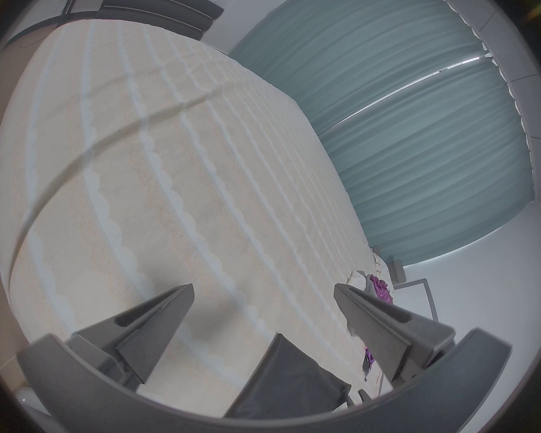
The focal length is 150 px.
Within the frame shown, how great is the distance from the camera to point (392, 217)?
4.269ft

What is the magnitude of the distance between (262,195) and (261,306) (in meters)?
0.19

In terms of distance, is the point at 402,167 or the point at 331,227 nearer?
the point at 331,227

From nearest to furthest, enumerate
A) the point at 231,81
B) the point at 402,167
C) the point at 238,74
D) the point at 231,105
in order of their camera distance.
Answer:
the point at 231,105 < the point at 231,81 < the point at 238,74 < the point at 402,167

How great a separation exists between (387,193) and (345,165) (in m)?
0.49

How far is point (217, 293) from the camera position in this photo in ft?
0.53

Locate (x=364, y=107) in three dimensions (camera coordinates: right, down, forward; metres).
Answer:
(0.840, -0.958, 1.056)

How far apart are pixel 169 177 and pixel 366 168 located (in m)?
1.55

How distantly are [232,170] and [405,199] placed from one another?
1632 millimetres

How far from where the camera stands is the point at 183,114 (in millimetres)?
202

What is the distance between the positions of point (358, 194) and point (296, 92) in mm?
1186

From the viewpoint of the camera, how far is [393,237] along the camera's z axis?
1.37 m

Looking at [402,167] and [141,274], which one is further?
[402,167]

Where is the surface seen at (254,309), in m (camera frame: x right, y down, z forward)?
(-0.022, 0.126, 0.190)

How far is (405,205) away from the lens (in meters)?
1.20

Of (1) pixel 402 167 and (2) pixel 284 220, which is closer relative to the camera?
(2) pixel 284 220

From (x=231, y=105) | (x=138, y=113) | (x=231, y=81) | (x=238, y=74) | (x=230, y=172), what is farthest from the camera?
(x=238, y=74)

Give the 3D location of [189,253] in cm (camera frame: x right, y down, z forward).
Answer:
(-8.9, 4.2, 15.5)

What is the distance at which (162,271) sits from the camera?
12.7 centimetres

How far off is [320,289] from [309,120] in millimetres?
1510

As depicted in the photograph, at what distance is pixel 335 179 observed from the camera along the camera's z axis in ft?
3.11

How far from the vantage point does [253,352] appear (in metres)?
0.16

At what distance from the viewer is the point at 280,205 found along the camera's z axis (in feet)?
1.06
